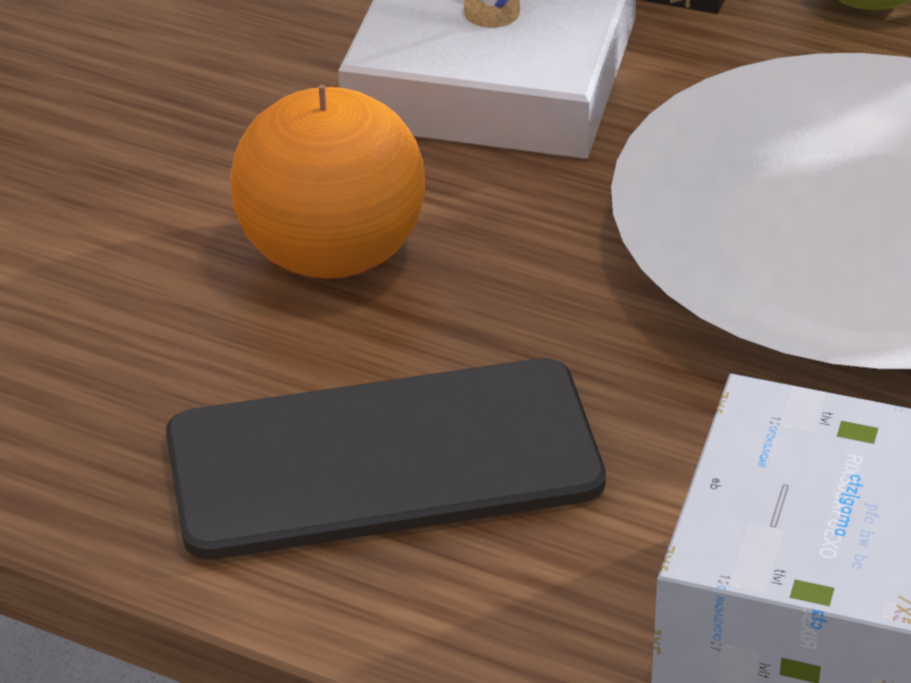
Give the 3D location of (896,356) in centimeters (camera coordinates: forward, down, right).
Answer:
(84.0, 0.5, 15.6)

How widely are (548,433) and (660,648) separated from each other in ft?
0.431

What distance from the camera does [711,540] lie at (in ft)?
2.314

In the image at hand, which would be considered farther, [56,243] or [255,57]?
[255,57]

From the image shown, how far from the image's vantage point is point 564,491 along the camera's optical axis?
806 millimetres

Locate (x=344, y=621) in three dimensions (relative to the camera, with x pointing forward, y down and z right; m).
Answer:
(0.773, 0.091, -0.036)

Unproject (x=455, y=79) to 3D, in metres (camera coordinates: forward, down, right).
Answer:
(0.952, -0.105, 0.000)

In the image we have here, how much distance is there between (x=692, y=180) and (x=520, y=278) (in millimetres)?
83

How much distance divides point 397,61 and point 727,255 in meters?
0.160

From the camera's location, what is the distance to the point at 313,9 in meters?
1.049

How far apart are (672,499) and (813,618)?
0.134m

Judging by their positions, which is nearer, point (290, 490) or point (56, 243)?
point (290, 490)

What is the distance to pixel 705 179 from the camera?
36.84 inches

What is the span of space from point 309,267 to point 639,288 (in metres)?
0.125

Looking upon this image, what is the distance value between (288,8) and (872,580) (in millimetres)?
463

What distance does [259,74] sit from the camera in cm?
101.2

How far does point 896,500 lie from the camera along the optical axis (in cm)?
71.7

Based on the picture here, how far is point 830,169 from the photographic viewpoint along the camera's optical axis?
3.108ft

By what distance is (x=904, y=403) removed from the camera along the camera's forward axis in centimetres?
84.8

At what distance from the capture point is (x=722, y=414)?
74.7 cm

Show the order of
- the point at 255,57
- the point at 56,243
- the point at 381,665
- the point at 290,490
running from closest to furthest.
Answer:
the point at 381,665 → the point at 290,490 → the point at 56,243 → the point at 255,57

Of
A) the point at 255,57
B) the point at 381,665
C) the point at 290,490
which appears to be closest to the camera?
the point at 381,665
